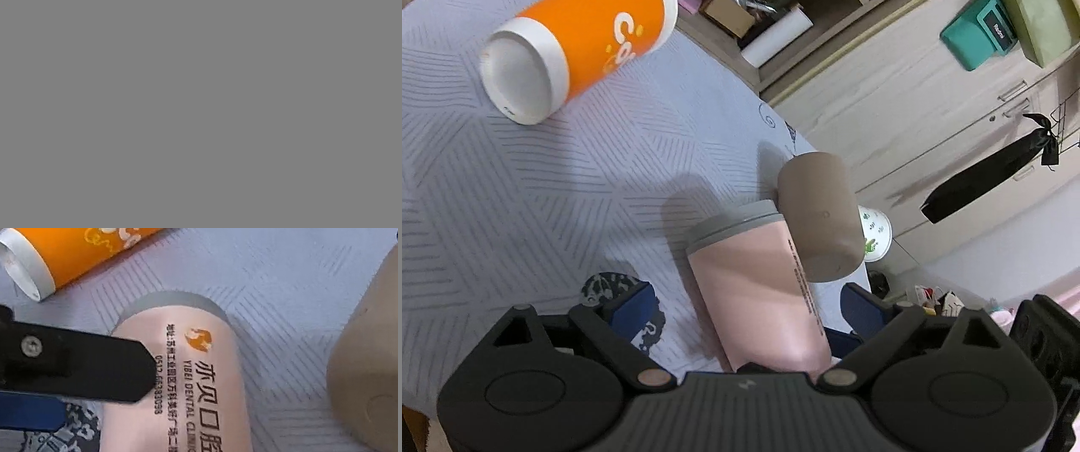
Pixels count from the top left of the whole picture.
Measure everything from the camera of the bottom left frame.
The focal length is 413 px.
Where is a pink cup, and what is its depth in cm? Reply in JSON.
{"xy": [178, 428], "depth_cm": 12.7}
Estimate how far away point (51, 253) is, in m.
0.259
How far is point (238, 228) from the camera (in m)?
0.327
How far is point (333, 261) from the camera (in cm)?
28.8
